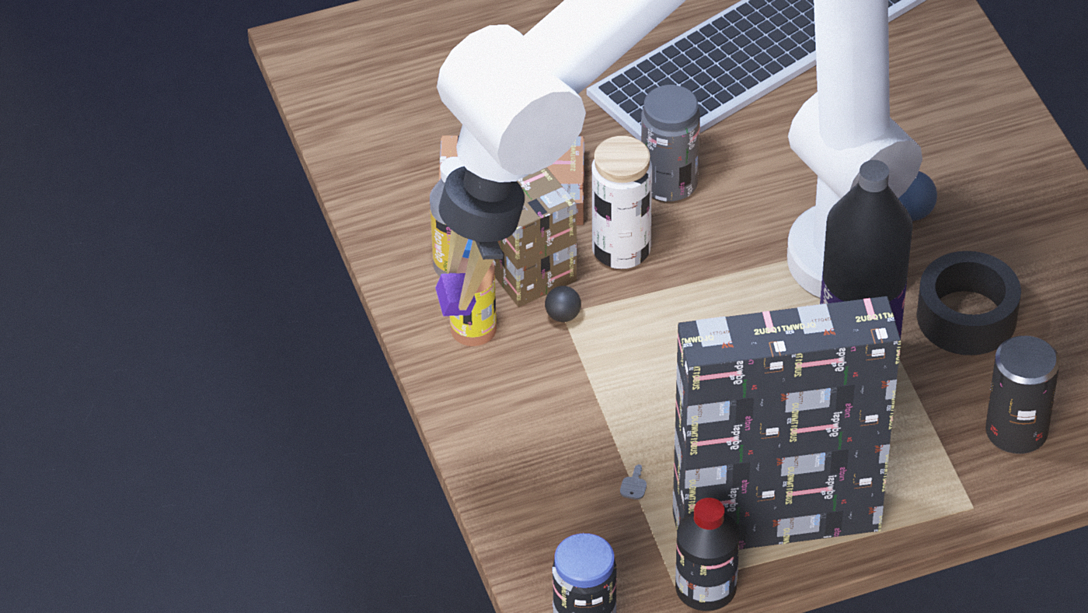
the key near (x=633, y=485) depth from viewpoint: 3.41 m
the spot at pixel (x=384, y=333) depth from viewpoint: 3.56 m
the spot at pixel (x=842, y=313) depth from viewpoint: 3.17 m
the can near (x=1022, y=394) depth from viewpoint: 3.36 m
